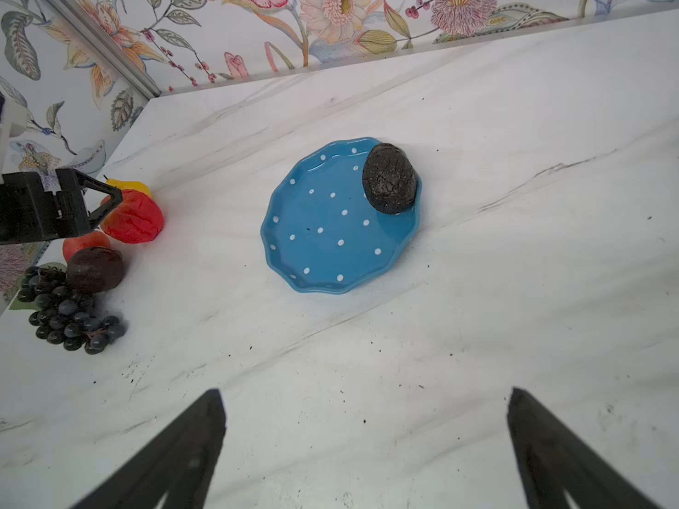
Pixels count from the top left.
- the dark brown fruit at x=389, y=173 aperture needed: 55 millimetres
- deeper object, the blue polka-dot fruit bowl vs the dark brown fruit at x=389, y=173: The blue polka-dot fruit bowl
